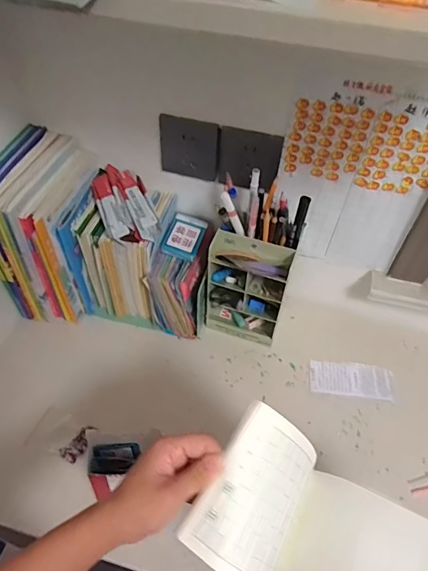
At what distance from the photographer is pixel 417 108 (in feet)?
1.747

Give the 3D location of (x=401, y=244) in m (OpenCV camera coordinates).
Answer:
(0.283, -0.061, 0.676)

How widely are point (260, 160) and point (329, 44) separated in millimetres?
357

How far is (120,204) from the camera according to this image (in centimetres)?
66.0

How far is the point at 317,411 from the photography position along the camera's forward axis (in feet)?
2.298

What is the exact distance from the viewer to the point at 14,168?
632 millimetres

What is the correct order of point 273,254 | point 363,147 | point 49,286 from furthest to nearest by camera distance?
point 49,286
point 273,254
point 363,147

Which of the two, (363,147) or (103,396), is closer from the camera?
(363,147)

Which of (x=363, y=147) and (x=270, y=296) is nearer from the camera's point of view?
(x=363, y=147)

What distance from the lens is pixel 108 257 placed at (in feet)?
2.234

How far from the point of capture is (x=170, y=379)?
2.388 ft

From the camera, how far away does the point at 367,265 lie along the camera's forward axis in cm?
73.5

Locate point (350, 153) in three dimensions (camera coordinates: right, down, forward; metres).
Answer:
(0.180, -0.173, 0.597)

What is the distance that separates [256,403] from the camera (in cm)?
37.2

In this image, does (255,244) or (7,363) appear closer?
(255,244)

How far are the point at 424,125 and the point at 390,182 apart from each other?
87 mm

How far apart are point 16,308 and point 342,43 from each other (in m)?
0.660

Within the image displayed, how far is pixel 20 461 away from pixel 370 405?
53.7 cm

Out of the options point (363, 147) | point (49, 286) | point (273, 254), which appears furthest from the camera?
point (49, 286)

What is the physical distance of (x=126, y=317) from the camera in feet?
2.610

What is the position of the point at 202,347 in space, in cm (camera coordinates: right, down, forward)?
(-2.0, 10.7, 76.5)

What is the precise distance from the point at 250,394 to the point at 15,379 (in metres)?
0.377

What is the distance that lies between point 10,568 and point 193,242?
49.6cm
